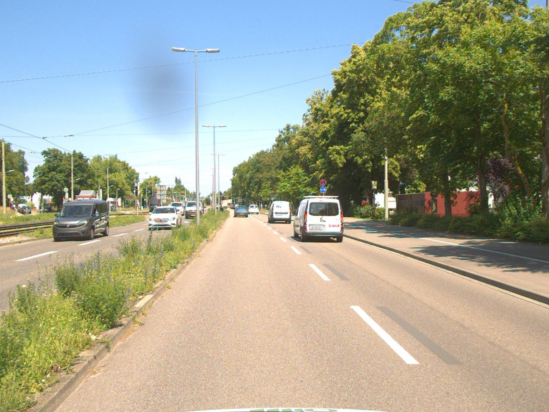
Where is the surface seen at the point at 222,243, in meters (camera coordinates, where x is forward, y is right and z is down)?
(21.64, -2.05, 1.39)

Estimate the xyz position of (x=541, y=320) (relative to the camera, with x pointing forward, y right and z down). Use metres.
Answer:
(7.61, 3.63, 1.48)

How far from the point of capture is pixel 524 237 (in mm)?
20052

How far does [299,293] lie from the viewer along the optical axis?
9.65 metres

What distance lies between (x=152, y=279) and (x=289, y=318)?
9.83 ft

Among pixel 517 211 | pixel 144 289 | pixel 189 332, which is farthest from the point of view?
pixel 517 211

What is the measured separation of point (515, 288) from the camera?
10143 mm

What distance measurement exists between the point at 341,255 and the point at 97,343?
1168 cm

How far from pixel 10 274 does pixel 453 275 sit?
10187 mm

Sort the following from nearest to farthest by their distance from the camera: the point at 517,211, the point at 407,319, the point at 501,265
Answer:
the point at 407,319 < the point at 501,265 < the point at 517,211

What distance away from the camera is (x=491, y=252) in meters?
16.0

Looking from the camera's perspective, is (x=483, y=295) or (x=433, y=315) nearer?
(x=433, y=315)

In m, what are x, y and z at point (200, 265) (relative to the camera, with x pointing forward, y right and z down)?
(13.83, -1.86, 1.43)

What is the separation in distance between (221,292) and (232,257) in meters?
6.34

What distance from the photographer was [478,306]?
857 cm

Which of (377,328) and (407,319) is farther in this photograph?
(407,319)

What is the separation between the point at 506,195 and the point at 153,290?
61.9 ft

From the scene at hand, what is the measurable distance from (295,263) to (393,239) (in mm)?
8612

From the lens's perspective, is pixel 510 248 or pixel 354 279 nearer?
pixel 354 279

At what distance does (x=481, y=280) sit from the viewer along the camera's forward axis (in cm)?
1154

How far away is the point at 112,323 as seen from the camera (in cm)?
627

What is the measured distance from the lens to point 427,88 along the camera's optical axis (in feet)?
82.2

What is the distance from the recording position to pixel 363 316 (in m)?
7.69
